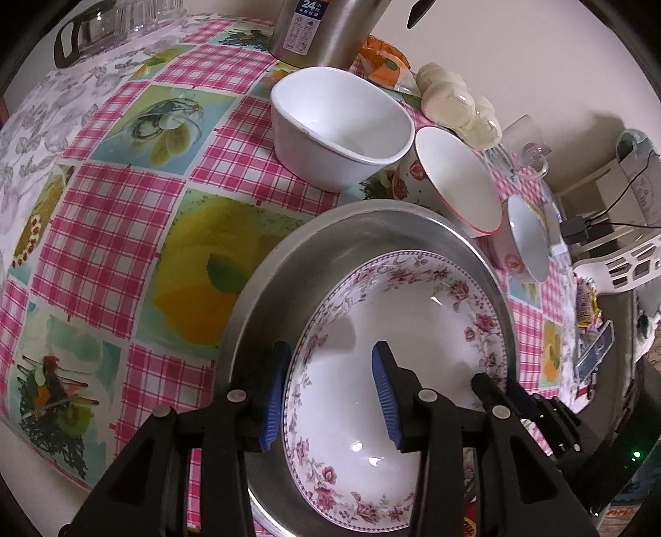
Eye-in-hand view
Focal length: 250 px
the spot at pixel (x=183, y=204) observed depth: 15.7 centimeters
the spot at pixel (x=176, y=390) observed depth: 12.9 centimeters
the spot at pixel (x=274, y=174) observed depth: 19.0 centimeters
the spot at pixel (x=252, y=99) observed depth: 20.0 centimeters
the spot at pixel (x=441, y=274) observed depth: 15.9 centimeters
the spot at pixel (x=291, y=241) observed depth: 11.2 centimeters
